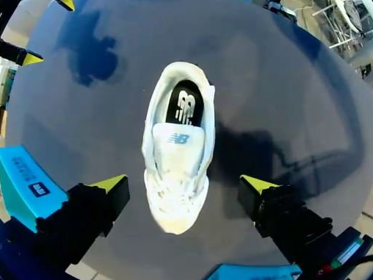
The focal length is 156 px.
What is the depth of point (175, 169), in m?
0.190
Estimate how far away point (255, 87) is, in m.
0.276
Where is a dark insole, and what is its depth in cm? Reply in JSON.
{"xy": [186, 107], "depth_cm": 24.1}
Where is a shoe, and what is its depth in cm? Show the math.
Position in the image: (175, 160)
Edge pixels: (142, 143), (213, 152)
Size in pixels = √((213 - 142)² + (152 - 143)²) = 72 px
True size ≈ 8.9 cm
Distance = focal length · true size / size in pixels = 156 · 8.9 / 72 = 19.3 cm
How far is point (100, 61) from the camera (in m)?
0.315
